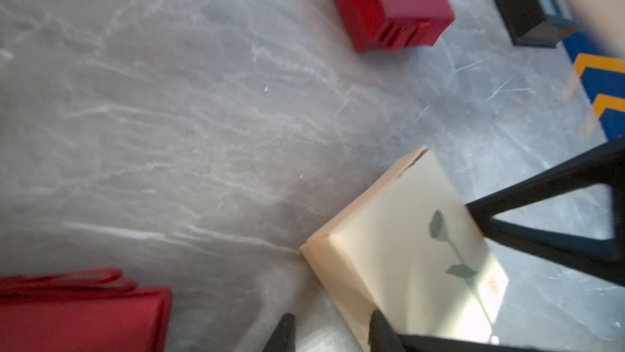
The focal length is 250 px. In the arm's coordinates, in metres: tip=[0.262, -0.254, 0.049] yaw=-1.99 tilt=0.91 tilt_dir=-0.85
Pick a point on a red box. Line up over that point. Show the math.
Red box: at (394, 8)
Going straight down, the gripper lands at: (303, 313)
Gap right in the picture ≈ 0.039 m
Gap up in the picture ≈ 0.170 m
Picture right, in the arm's axes = (cos(yaw), sin(yaw)) = (cos(-1.99), sin(-1.99)) = (-0.407, -0.913)
Picture up, in the arm's axes = (-sin(yaw), cos(yaw)) = (0.913, -0.407)
Move = gap right · picture right + gap up · picture up = 0.039 · (-0.407, -0.913) + 0.170 · (0.913, -0.407) = (0.139, -0.105) m
Target = tip + move = (0.262, -0.254) + (0.139, -0.105) = (0.401, -0.359) m
Distance to move = √(0.139² + (-0.105)²) = 0.174 m
Lined up to begin with (within 0.02 m)? 0.174 ≥ 0.02, so no
